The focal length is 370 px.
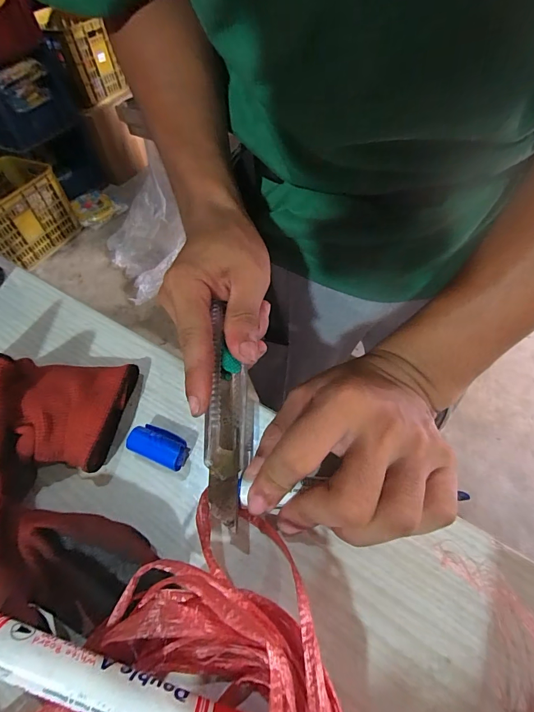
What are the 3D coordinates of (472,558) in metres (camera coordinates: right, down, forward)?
(0.103, 0.101, 0.183)

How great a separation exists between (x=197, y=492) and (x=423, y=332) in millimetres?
166

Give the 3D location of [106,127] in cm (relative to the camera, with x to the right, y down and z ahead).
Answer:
(-98.1, -139.6, 223.6)

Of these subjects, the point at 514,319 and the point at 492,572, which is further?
the point at 514,319

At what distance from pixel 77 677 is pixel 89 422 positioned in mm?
119

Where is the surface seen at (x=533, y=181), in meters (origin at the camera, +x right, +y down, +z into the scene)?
(0.144, -0.094, 0.198)

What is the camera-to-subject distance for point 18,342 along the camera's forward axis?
0.300 metres

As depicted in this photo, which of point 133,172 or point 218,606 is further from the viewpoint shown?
point 133,172

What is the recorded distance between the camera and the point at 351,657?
0.543 ft

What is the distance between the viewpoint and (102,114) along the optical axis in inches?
86.64

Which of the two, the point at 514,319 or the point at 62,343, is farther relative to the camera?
the point at 62,343

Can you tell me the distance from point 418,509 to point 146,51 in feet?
1.214

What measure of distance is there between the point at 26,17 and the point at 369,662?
248.1 cm

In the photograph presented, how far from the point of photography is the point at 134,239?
1.915 m

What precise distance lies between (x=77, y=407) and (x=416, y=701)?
0.724 ft

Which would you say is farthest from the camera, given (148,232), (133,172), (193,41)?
(133,172)

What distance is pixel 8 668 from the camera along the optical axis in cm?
13.5

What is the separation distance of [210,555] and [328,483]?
0.066 metres

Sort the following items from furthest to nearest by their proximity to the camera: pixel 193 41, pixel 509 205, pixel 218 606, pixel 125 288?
pixel 125 288 → pixel 193 41 → pixel 509 205 → pixel 218 606

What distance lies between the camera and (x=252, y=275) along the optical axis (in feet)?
0.811

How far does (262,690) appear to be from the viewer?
161mm

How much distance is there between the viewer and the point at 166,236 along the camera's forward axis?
6.091 feet

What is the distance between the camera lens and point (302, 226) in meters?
0.340
